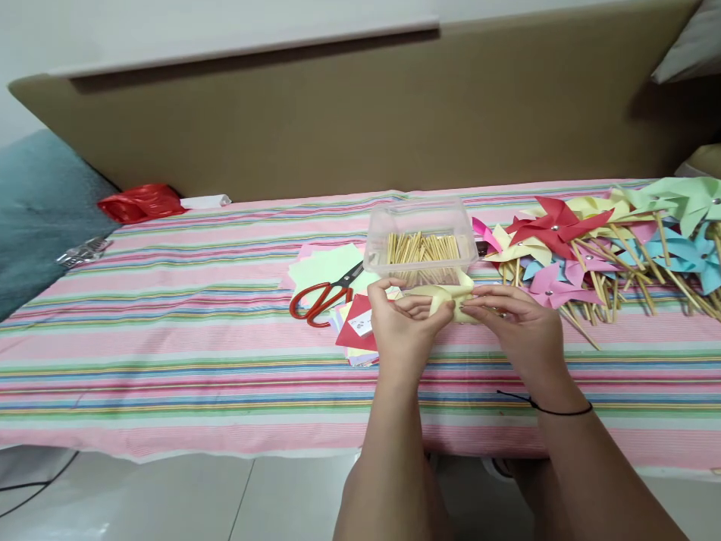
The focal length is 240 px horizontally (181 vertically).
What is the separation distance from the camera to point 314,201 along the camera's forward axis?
68.9 centimetres

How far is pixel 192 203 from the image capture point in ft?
2.654

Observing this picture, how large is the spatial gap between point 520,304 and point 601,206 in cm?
27.5

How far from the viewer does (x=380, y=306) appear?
0.762ft

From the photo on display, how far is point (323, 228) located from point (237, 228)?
0.749 ft

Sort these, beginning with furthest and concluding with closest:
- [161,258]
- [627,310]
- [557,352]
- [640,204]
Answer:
[161,258] > [627,310] > [640,204] > [557,352]

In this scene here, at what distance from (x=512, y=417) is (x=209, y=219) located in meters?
0.862

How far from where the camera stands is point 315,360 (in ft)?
1.216

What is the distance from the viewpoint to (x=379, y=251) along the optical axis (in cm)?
48.5

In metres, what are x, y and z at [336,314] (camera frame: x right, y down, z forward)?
(-0.035, 0.088, 0.376)

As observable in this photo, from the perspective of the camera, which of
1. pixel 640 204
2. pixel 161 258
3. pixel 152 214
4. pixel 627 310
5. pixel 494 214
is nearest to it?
pixel 640 204

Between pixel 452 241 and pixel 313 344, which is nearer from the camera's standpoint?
pixel 313 344

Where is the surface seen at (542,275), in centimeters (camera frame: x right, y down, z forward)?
(27.5, 1.1, 32.8)

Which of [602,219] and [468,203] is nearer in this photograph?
[602,219]

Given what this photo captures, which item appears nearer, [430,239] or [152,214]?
[430,239]

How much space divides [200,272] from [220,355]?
0.821 ft

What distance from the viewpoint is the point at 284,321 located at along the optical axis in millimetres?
427

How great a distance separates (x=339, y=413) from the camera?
0.312 metres

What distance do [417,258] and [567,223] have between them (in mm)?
238

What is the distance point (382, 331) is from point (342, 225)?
42.0 centimetres

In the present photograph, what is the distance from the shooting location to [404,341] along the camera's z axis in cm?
21.4

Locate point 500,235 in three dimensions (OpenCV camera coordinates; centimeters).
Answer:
(23.9, -7.9, 38.1)

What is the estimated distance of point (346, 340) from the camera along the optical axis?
1.129 ft
